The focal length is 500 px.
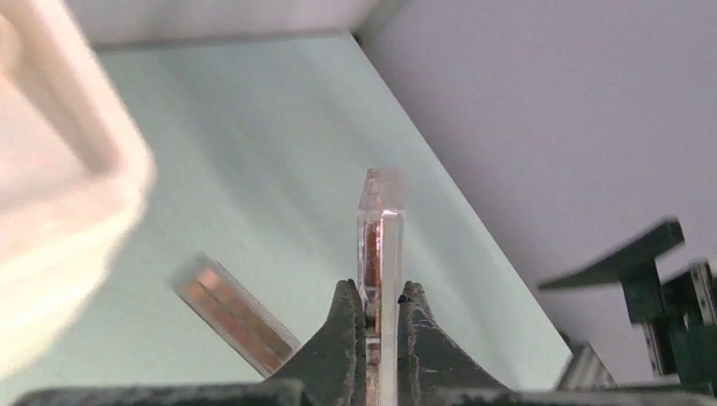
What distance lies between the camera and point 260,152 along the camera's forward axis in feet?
2.134

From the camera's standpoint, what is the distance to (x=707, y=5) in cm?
65.4

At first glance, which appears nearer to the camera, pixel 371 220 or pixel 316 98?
pixel 371 220

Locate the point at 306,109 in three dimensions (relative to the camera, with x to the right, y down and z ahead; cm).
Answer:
(-7.5, -13.5, 74.8)

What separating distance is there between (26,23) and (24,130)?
0.053m

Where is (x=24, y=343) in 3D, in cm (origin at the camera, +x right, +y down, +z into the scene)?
(-21.2, 9.0, 32.6)

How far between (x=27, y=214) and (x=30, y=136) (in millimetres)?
47

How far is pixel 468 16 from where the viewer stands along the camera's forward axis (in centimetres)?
85.2

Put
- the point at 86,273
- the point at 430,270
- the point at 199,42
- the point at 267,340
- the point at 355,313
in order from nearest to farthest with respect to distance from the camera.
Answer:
the point at 355,313
the point at 86,273
the point at 267,340
the point at 199,42
the point at 430,270

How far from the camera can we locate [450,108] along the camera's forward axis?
924 millimetres

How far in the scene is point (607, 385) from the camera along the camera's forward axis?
0.865 metres

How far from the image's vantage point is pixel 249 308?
52.7 cm

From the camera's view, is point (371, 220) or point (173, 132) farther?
point (173, 132)

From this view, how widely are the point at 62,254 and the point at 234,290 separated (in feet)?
0.986

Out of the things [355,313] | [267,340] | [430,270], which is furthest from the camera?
[430,270]

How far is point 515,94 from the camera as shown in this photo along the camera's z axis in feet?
2.769

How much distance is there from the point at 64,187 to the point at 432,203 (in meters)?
0.644

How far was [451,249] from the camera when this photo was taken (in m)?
0.793

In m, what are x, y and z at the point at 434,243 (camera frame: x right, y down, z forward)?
(0.119, 0.064, 0.772)

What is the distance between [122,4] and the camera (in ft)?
1.829

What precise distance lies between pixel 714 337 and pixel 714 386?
0.033 metres

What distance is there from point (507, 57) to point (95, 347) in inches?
28.41

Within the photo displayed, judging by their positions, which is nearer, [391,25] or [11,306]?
[11,306]
